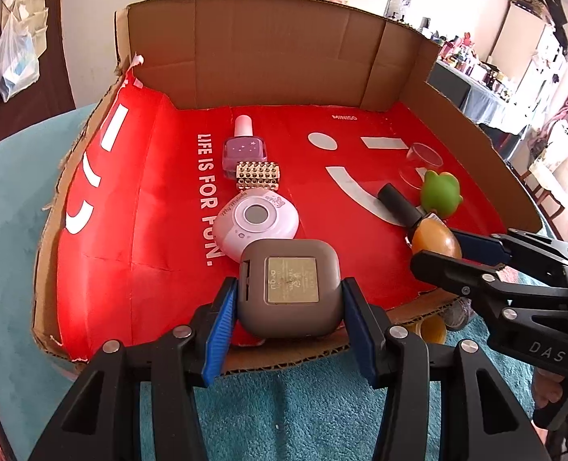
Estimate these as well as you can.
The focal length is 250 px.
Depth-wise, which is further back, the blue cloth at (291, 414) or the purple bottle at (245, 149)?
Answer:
The purple bottle, I'd say.
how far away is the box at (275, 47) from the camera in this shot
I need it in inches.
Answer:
8.4in.
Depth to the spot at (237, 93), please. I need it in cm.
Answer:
25.1cm from the camera.
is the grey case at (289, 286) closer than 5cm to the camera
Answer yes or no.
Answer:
No
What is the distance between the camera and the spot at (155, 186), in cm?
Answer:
Roughly 16.6cm from the viewpoint.
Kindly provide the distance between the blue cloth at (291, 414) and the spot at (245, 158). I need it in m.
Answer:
Approximately 0.173m.
